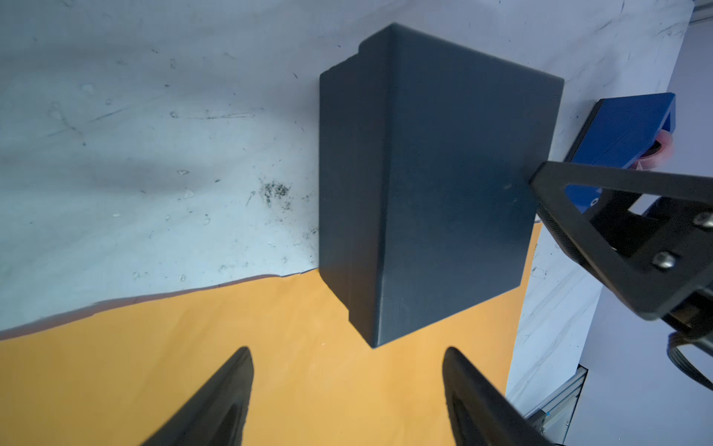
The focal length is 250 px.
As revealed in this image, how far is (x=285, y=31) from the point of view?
0.461 ft

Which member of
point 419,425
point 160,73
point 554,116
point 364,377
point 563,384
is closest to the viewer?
point 160,73

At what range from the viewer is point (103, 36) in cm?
10.8

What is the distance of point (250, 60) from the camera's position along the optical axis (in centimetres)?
13.6

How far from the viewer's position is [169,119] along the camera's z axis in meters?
0.125

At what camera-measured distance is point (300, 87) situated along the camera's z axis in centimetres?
15.1

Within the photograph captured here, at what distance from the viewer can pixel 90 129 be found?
112mm

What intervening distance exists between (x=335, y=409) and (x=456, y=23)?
1.046 feet

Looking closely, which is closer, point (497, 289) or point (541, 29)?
point (497, 289)

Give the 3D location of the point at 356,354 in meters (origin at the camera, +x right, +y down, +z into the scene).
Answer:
(0.005, 0.112, 0.224)

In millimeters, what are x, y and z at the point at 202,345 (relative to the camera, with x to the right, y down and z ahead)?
(-93, 74, 158)

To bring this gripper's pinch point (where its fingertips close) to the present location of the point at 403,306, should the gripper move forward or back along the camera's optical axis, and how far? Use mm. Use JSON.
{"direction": "forward", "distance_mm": 29}

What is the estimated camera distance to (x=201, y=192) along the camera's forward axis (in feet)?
0.455

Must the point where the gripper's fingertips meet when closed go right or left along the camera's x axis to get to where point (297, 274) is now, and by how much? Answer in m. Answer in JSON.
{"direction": "left", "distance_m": 0.037}

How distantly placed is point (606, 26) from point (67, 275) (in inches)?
21.32

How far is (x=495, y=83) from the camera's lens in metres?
0.121

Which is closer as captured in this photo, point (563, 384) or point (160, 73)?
point (160, 73)

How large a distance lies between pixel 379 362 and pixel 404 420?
101mm

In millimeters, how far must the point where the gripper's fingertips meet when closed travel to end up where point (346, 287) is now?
51

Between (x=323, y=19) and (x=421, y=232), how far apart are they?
0.426ft

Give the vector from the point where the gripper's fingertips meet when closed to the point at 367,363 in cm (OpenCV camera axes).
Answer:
(1.6, 7.4, 14.0)

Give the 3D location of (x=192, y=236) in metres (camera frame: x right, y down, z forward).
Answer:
(-0.089, 0.009, 0.142)

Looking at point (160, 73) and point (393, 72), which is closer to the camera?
point (393, 72)

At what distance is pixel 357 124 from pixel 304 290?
0.117 metres

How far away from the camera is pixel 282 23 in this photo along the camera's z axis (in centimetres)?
13.9

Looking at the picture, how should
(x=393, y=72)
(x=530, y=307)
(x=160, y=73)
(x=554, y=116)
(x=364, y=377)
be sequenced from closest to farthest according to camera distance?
(x=393, y=72) < (x=160, y=73) < (x=554, y=116) < (x=364, y=377) < (x=530, y=307)

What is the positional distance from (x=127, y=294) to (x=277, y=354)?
0.326 feet
